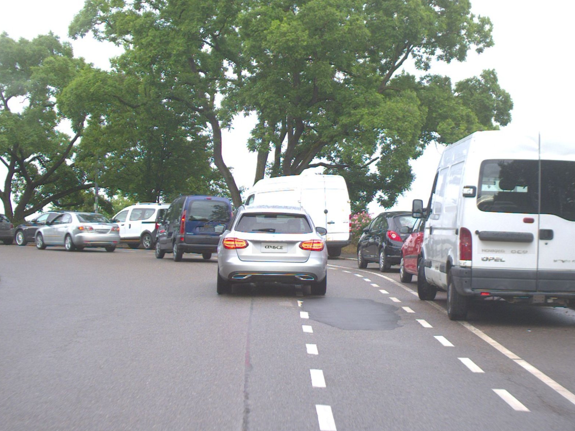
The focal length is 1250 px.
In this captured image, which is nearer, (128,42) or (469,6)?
(469,6)

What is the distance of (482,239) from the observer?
50.9ft

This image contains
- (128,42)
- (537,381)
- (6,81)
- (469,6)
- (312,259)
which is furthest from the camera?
(6,81)

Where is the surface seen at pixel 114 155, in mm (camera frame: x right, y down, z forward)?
(-8898, -3061, 64694)

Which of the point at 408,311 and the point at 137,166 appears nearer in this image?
the point at 408,311

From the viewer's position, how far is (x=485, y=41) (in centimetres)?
4704

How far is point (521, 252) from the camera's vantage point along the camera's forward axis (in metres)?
15.5

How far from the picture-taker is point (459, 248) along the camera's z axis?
16.3 meters

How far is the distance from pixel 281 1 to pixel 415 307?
27036 mm

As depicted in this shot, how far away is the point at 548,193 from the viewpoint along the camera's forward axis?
15376 millimetres

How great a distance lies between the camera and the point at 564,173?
17346 mm

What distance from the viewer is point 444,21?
153ft

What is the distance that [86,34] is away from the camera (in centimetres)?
5238

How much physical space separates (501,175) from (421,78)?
3439 centimetres

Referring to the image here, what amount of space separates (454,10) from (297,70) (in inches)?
352

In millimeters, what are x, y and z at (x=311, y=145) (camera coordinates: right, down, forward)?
(1024, -2986, 53886)

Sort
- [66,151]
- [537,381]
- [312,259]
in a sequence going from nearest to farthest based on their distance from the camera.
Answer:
[537,381]
[312,259]
[66,151]

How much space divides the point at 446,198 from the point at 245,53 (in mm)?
30814

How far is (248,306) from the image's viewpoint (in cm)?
1760

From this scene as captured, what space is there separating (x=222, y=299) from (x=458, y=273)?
4176 mm

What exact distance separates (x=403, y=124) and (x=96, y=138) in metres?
18.6

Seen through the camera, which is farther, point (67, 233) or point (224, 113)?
point (224, 113)

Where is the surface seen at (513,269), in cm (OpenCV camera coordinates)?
(279, 67, 1546)
